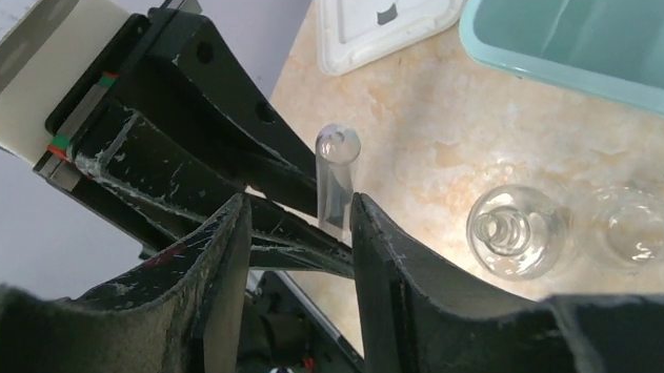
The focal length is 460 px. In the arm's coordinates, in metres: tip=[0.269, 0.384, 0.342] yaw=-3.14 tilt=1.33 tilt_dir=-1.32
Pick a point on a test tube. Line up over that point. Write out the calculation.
Test tube: pixel (334, 209)
Where the gripper would land: (338, 210)
Gap right in the picture ≈ -0.004 m
Gap up in the picture ≈ 0.001 m
Picture right, in the arm's axes = (cos(yaw), sin(yaw)) = (cos(-3.14), sin(-3.14)) = (-1.000, -0.002)
Picture up, in the arm's axes = (-sin(yaw), cos(yaw)) = (0.002, -1.000)
Move = gap right × picture right + gap up × picture up = -0.004 × (-1.000, -0.002) + 0.001 × (0.002, -1.000) = (0.004, -0.001) m
Goal = tip + move = (0.269, 0.384) + (0.004, -0.001) = (0.273, 0.383) m
Distance to move = √(0.004² + (-0.001)²) = 0.004 m
Already lined up (within 0.02 m)? 0.004 < 0.02, so yes
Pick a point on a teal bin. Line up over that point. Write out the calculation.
Teal bin: pixel (612, 11)
Where the gripper would land: (338, 210)
Gap right in the picture ≈ 0.062 m
Gap up in the picture ≈ 0.206 m
Picture right, in the arm's axes = (cos(yaw), sin(yaw)) = (cos(-3.14), sin(-3.14)) = (-1.000, -0.002)
Picture up, in the arm's axes = (-sin(yaw), cos(yaw)) = (0.002, -1.000)
Move = gap right × picture right + gap up × picture up = 0.062 × (-1.000, -0.002) + 0.206 × (0.002, -1.000) = (-0.062, -0.206) m
Goal = tip + move = (0.269, 0.384) + (-0.062, -0.206) = (0.207, 0.178) m
Distance to move = √((-0.062)² + (-0.206)²) = 0.215 m
Already lined up (within 0.02 m)? 0.215 ≥ 0.02, so no
